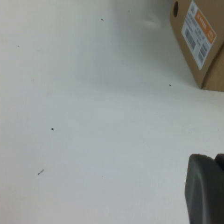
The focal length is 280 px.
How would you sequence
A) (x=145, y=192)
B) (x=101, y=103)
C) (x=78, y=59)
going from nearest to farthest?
(x=145, y=192), (x=101, y=103), (x=78, y=59)

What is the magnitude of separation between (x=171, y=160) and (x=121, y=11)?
0.333m

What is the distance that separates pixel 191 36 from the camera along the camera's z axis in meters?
0.408

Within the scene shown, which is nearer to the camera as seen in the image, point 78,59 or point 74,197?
point 74,197

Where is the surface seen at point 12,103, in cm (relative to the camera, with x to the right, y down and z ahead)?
(-10.2, -0.9, 29.0)

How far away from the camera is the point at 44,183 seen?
228 mm

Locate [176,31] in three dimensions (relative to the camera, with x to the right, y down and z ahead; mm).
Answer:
(104, -131, 471)

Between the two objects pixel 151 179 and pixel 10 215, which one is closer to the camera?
pixel 10 215

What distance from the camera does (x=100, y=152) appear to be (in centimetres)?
26.3

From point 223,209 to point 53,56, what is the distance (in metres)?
0.327

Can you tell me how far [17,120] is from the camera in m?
0.273

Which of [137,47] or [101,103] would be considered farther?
[137,47]

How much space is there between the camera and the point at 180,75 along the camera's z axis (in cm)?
38.7

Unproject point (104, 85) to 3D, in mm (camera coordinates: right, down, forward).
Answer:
(-9, -32, 341)

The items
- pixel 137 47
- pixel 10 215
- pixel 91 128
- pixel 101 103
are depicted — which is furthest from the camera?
pixel 137 47

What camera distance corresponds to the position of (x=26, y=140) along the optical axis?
0.844ft

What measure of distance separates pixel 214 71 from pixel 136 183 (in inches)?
7.20

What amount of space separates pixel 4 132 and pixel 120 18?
313mm

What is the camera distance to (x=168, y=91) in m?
0.355

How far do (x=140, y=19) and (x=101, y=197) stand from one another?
0.361m

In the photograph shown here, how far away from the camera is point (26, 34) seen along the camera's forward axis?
395mm

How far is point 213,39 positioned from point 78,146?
20.7 cm

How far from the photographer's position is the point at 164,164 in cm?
26.6
